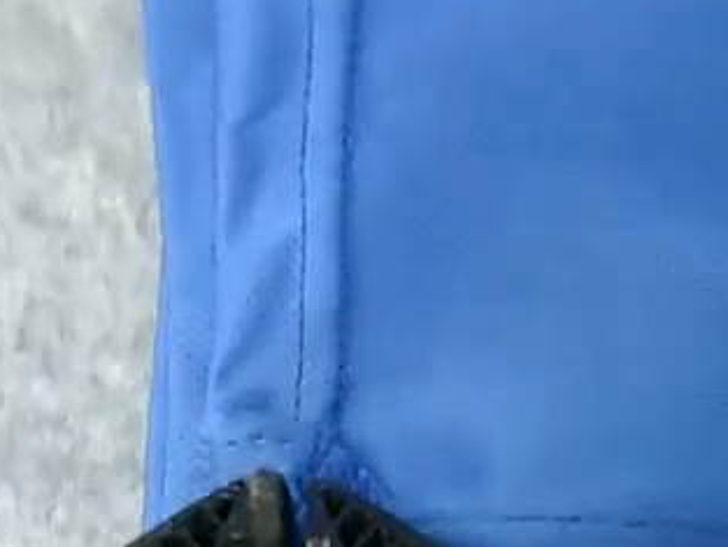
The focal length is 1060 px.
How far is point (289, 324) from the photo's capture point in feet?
0.479

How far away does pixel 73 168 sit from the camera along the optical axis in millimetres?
160

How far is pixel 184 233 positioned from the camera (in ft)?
0.491

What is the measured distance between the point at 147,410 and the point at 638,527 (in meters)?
0.077

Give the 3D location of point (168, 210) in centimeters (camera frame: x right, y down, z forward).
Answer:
(-2.8, -0.9, 15.0)

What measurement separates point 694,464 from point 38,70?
11.0cm

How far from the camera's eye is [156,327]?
164 millimetres

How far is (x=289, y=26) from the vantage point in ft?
0.460

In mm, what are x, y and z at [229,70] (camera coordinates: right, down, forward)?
(-18, -27, 143)

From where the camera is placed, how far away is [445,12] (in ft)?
0.457

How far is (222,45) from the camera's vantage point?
142 mm

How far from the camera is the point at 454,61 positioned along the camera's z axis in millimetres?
141

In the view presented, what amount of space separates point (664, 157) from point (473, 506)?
5.4cm

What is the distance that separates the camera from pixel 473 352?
147 millimetres

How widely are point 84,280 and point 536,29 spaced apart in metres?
0.077

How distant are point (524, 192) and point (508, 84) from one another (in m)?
0.014

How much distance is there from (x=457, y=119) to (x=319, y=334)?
1.35 inches

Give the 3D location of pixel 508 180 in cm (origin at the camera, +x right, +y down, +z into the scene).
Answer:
(1.9, -1.2, 14.3)
